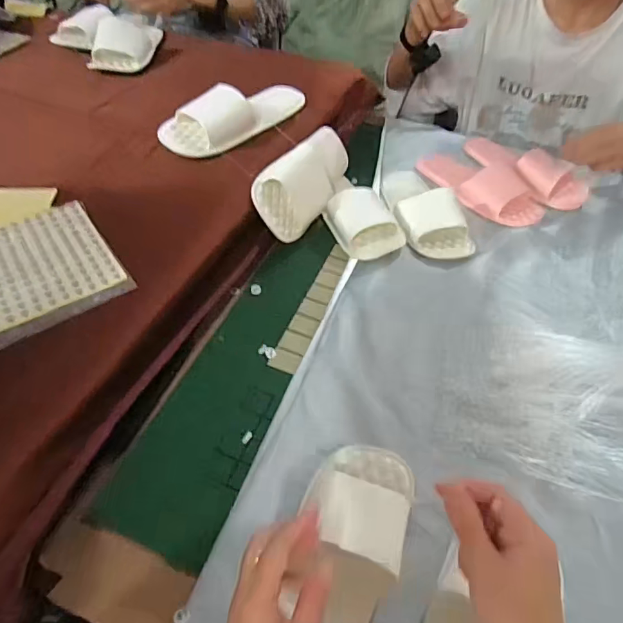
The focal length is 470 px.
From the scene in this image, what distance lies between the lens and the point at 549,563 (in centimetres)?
29.2

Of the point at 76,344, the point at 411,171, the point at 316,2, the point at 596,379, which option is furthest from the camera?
the point at 316,2

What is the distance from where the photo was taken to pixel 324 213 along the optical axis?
740 mm

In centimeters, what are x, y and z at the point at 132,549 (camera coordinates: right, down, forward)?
(-17.3, 23.1, 45.5)

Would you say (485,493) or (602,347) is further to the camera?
(602,347)

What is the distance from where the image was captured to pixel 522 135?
108.4 cm

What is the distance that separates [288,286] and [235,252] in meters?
0.103

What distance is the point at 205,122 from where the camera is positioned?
0.664m

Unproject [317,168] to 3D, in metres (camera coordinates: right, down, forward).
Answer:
(0.008, -0.210, 0.689)

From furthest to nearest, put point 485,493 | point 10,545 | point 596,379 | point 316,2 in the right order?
1. point 316,2
2. point 596,379
3. point 10,545
4. point 485,493

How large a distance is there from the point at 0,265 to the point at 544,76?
1079 millimetres

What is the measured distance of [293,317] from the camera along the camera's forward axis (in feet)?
2.078

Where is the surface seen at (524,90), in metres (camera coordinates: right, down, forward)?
(0.470, -0.488, 1.037)

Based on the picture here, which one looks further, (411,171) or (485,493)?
(411,171)

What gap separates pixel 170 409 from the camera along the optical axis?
1.705 feet

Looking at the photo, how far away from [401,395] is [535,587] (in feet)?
0.936

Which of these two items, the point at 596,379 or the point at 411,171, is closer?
the point at 596,379

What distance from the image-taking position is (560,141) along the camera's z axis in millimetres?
1051

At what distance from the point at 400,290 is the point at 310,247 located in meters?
0.155

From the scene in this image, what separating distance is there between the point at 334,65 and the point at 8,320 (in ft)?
2.630

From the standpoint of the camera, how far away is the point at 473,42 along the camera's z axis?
102.2cm

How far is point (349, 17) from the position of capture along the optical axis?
171.0 centimetres

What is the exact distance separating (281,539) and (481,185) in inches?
25.71
